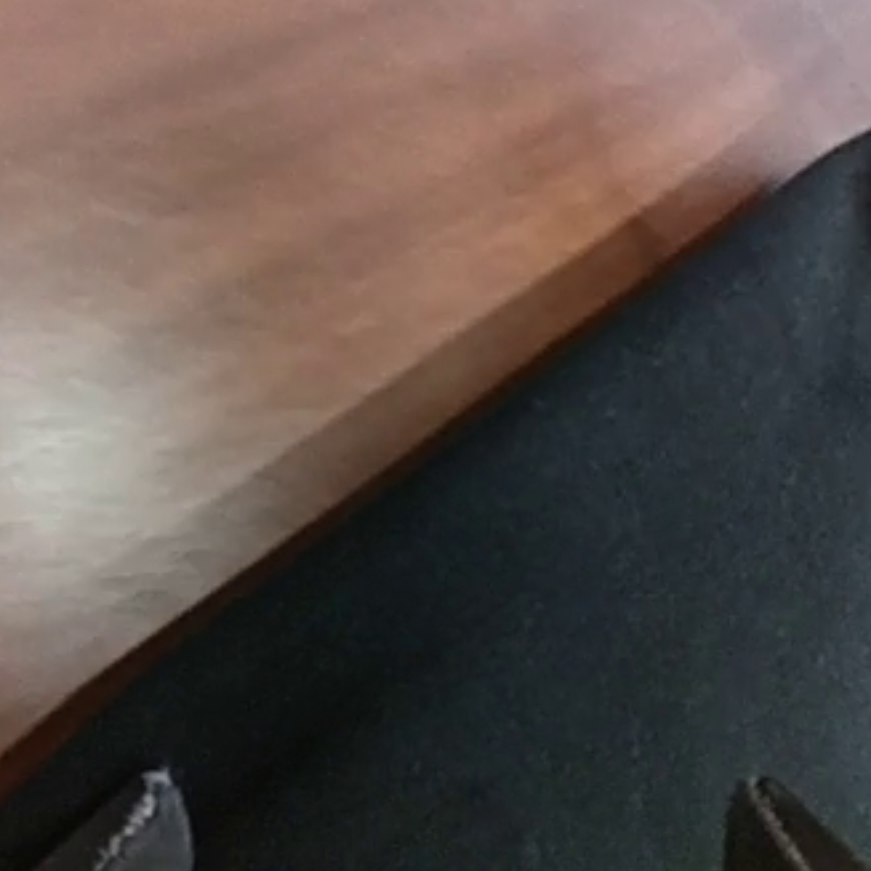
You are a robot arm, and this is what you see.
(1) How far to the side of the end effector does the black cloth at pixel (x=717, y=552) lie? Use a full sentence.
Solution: Relative to the jaws, the side-to-side position of the black cloth at pixel (x=717, y=552) is 5.2 centimeters right.
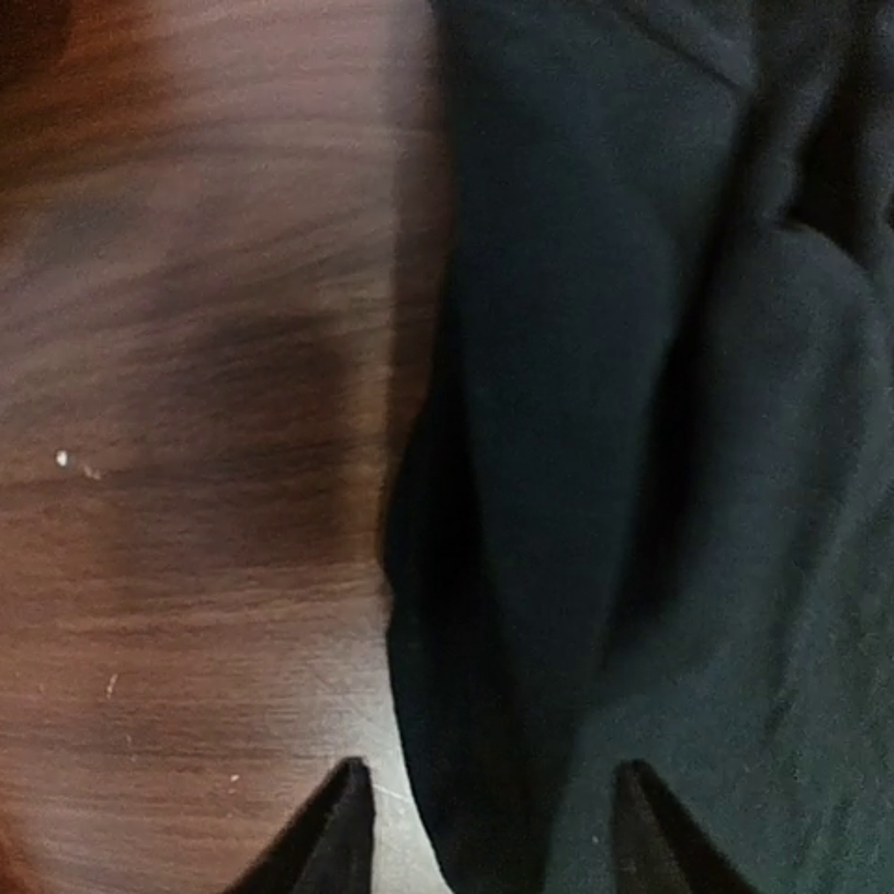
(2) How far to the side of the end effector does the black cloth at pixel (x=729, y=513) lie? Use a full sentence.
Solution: Relative to the jaws, the side-to-side position of the black cloth at pixel (x=729, y=513) is 5.3 centimeters right.
